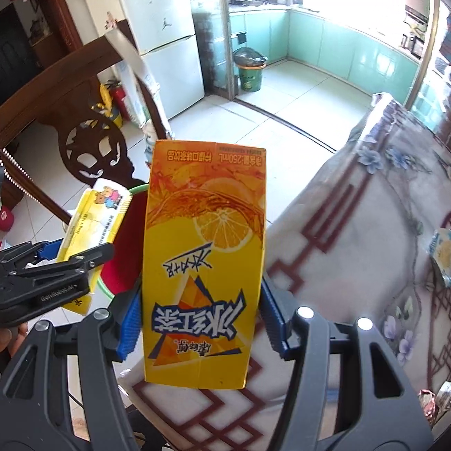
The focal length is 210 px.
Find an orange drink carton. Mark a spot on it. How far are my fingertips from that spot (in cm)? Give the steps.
Where the fingertips would meet: at (205, 276), depth ≈ 12.9 cm
Orange drink carton: at (204, 243), depth ≈ 9.4 cm
Forward = object depth - fingertip depth = 9.4 - 12.9 = -3.5 cm
Right of the fingertips ≈ -0.1 cm
Down from the fingertips ≈ -2.5 cm
Straight-line distance = sqrt(forward^2 + right^2 + down^2) = sqrt((-3.5)^2 + (-0.1)^2 + (-2.5)^2) = 4.3 cm
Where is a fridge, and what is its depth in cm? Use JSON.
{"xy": [155, 46], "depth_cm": 102.3}
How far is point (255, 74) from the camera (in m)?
1.48
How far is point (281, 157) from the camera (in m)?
1.24
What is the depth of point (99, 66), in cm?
33.5
